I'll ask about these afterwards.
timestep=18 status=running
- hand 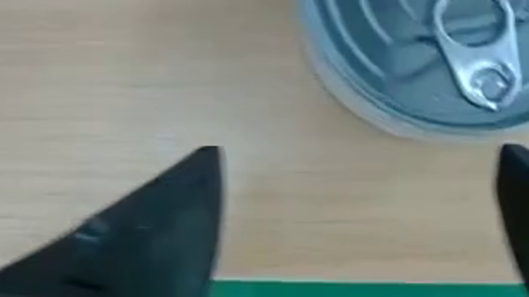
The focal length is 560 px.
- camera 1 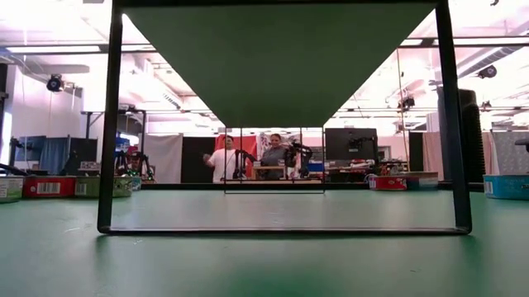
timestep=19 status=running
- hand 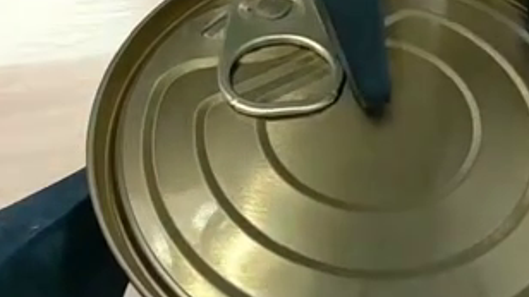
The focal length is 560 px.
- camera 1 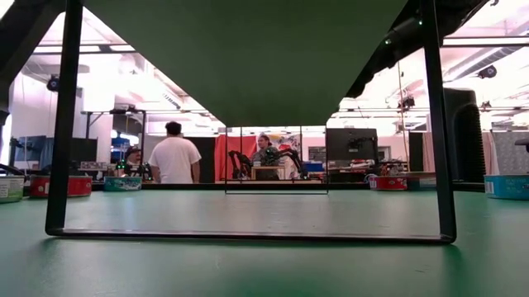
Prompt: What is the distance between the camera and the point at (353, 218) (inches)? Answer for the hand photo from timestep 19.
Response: approximately 3.0 inches

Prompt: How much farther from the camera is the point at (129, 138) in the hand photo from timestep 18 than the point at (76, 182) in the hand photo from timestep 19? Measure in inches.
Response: 3.2 inches

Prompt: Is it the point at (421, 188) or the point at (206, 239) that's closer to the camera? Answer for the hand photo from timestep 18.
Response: the point at (206, 239)

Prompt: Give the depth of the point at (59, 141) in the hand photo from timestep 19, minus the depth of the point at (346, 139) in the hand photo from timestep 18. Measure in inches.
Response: 4.3 inches

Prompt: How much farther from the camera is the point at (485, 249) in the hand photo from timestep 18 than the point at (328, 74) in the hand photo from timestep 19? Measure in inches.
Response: 3.1 inches

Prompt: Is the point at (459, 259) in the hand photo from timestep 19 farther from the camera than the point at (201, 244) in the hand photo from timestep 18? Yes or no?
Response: no

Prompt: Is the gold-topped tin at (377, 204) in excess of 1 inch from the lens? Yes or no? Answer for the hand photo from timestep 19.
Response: yes

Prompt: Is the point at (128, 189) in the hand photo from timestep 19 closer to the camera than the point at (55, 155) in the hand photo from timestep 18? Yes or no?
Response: yes

